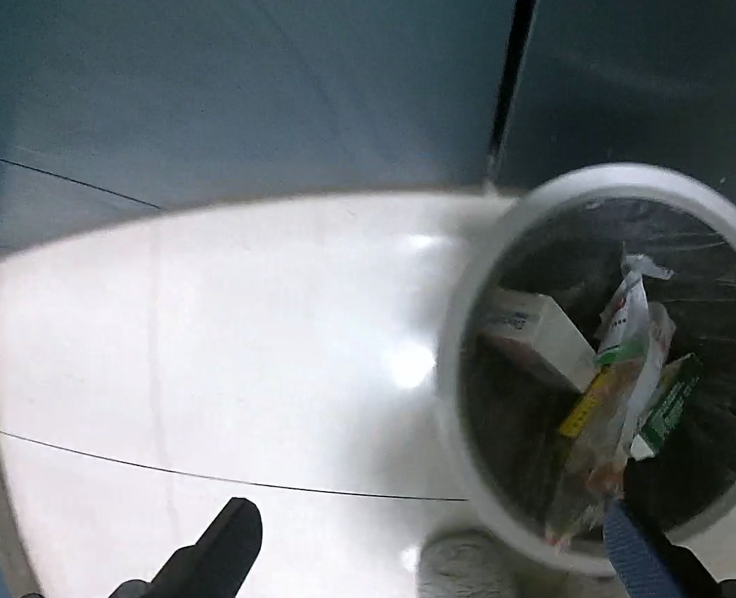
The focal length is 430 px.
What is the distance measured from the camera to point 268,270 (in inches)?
20.75

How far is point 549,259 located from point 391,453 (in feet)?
1.004

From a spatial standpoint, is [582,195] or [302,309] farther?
[302,309]

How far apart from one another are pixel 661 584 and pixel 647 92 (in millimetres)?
214

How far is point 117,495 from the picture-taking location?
1.905 ft

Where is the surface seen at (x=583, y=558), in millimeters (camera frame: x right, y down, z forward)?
(125, 150, 191)

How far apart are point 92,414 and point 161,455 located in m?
0.171

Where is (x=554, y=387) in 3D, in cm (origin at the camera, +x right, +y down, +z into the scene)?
(14.2, 6.5, 29.6)

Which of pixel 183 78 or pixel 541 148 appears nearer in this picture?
pixel 183 78

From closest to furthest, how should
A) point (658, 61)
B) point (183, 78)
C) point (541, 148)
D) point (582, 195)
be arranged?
point (658, 61)
point (183, 78)
point (582, 195)
point (541, 148)

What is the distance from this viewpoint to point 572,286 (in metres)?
0.315

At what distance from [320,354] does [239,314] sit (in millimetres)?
123

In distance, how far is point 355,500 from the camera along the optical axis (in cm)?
49.3

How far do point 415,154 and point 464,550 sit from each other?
42.4 cm

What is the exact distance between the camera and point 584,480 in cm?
23.0

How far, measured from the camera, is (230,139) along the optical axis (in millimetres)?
287

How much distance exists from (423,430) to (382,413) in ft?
0.172

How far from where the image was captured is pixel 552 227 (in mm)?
261

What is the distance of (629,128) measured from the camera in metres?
0.211

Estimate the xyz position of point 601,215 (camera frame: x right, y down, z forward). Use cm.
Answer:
(14.9, -6.1, 24.4)

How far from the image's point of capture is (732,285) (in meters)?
0.206

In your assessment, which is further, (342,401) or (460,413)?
(342,401)

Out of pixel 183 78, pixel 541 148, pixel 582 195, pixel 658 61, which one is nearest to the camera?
pixel 658 61
